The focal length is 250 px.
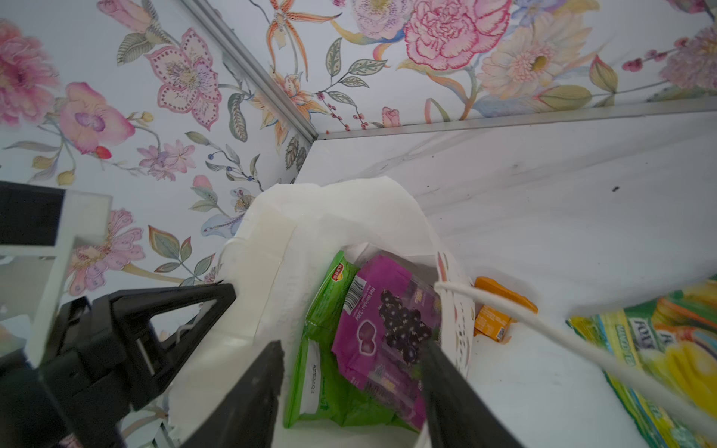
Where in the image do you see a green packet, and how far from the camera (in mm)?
(329,302), 273 mm

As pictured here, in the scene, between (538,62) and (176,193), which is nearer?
(538,62)

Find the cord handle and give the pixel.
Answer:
(558, 335)

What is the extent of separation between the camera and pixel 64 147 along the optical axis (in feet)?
1.312

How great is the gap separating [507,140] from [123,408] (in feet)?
1.712

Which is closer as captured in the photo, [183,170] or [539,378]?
[539,378]

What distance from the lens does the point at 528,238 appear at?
340 mm

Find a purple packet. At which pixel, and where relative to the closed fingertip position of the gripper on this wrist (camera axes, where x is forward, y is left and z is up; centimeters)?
(384, 330), offset (17.7, -3.7, -6.6)

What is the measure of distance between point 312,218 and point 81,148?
1.500ft

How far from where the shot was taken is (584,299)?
28.6cm

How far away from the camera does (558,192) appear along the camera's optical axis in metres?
0.345

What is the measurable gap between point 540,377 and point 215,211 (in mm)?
636

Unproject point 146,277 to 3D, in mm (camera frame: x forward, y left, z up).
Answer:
(502, 407, -117)

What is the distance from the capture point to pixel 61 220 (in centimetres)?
13.3

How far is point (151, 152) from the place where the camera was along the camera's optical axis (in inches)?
19.11

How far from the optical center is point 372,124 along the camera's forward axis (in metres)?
0.612

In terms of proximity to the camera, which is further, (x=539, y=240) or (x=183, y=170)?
(x=183, y=170)

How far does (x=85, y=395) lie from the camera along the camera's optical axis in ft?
0.411

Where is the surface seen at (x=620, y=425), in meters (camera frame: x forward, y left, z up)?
(0.237, -0.256, -0.186)

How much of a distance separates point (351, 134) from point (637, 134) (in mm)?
510
